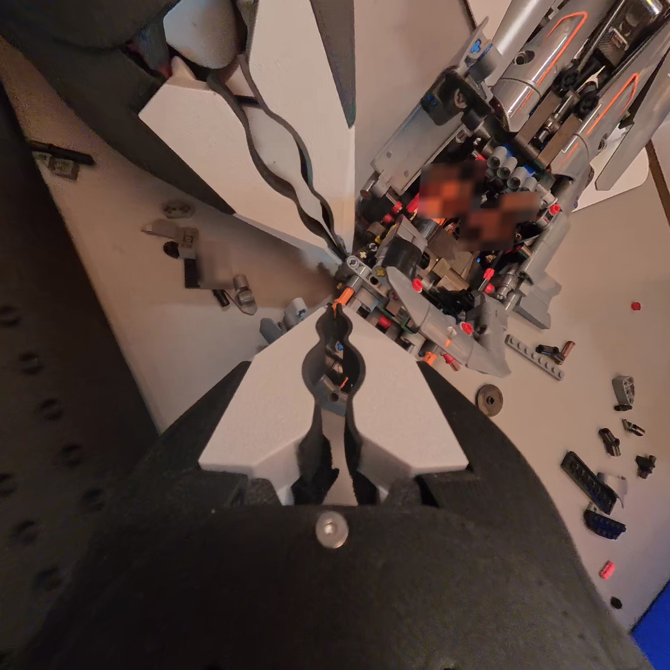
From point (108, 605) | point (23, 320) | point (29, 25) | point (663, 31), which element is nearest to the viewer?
point (108, 605)

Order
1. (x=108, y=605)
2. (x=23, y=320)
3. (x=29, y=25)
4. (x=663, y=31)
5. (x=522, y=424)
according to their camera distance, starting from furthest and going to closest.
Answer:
(x=522, y=424) → (x=663, y=31) → (x=23, y=320) → (x=29, y=25) → (x=108, y=605)

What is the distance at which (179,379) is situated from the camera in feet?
0.503

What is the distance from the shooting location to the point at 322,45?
89 millimetres

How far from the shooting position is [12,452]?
0.376 ft

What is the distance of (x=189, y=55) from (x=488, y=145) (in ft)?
0.465

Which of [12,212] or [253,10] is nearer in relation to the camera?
[253,10]

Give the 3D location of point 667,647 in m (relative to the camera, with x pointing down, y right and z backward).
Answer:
(0.245, 0.260, -0.220)

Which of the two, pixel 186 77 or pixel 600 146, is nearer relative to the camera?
pixel 186 77

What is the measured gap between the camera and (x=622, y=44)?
14.2 cm

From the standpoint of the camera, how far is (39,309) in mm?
123

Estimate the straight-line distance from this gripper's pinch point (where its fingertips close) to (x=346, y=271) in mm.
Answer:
24

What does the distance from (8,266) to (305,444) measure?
0.152 metres

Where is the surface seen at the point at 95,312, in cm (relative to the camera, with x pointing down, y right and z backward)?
(-1.1, -11.8, -13.8)

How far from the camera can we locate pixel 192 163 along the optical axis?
0.102 meters

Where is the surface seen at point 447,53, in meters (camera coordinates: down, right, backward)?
(-0.225, 0.090, -0.225)

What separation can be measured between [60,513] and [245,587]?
0.131 m

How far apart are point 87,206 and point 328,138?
13.2cm

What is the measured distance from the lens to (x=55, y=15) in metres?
0.070

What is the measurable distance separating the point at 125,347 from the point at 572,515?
34.3cm

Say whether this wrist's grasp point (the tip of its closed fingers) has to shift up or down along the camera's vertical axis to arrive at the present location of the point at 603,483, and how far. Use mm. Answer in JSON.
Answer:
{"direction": "down", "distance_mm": 138}

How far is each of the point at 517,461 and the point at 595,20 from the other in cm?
22.0

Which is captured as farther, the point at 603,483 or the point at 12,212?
the point at 603,483

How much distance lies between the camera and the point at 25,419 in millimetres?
117

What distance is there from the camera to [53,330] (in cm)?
12.4

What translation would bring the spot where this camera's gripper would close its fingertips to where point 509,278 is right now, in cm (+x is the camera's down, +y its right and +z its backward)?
(-1.9, 10.5, -1.7)

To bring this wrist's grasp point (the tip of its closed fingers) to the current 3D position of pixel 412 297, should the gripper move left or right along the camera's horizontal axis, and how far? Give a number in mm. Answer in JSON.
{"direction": "right", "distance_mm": 30}
